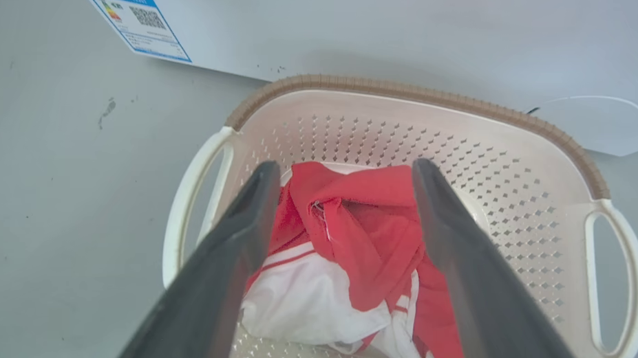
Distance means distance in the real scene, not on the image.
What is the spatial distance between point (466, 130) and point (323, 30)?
0.497 feet

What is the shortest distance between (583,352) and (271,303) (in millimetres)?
250

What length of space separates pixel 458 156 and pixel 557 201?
9.3 cm

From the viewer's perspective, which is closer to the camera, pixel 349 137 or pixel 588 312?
pixel 588 312

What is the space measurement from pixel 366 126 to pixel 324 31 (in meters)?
0.09

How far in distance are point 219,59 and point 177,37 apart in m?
0.05

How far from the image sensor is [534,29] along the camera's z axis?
22.2cm

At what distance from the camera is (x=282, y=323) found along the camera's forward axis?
13.07 inches

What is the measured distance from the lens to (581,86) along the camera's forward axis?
26.8 cm

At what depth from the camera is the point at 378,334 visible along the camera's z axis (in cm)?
31.1

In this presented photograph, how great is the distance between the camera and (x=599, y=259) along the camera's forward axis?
0.37 meters

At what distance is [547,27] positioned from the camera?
218mm

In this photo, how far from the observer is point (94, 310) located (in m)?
0.38

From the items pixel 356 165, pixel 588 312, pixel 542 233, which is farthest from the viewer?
pixel 356 165

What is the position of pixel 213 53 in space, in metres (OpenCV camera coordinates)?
(-0.114, -0.135, 0.370)

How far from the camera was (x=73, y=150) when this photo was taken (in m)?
0.42

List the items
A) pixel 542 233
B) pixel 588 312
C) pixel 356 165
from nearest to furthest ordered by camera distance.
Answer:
pixel 588 312 < pixel 542 233 < pixel 356 165

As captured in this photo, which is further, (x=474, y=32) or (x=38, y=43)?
(x=38, y=43)

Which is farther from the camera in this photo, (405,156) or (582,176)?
(405,156)

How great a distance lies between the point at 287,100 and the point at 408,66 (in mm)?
119

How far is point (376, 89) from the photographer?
0.27m

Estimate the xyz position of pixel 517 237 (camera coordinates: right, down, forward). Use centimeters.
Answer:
(19.7, 5.9, 32.5)

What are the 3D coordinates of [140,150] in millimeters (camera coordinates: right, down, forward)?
(-206, -33, 414)
